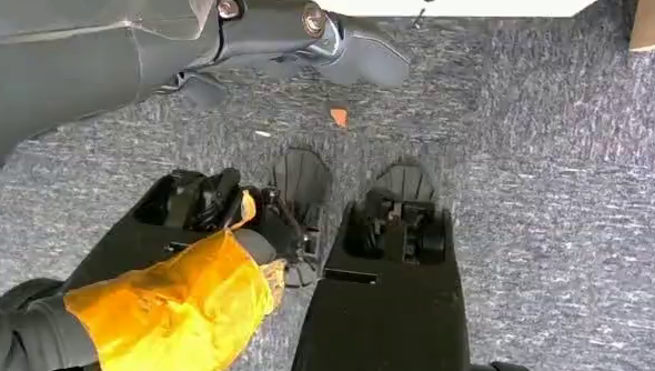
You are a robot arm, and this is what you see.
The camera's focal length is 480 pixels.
Input: At which pixel can you see a blue-grey carpet, and how far away, in cm?
Output: 591,201, 74.9 cm
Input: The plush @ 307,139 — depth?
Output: Not in this picture
